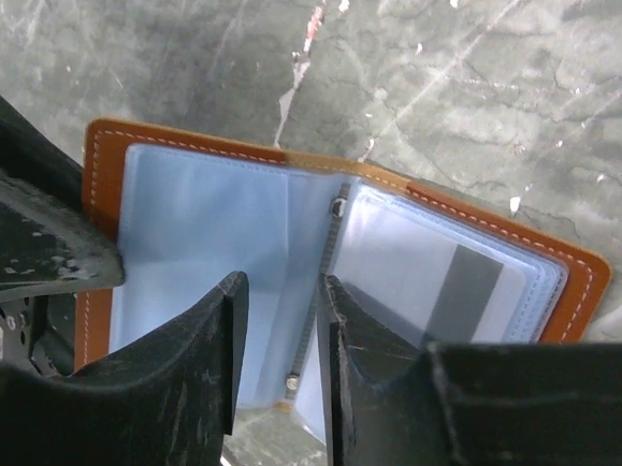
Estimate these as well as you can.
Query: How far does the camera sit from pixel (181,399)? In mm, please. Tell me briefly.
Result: Pixel (181,399) appears at a camera distance of 75 millimeters.
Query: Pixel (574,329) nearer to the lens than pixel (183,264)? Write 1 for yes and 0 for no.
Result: 1
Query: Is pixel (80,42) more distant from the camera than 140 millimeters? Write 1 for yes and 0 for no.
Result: 1
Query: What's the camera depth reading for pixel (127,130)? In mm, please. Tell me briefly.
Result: The camera is separated from pixel (127,130) by 129 millimeters.
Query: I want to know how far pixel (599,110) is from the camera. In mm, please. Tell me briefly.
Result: The range from the camera to pixel (599,110) is 114 millimeters.
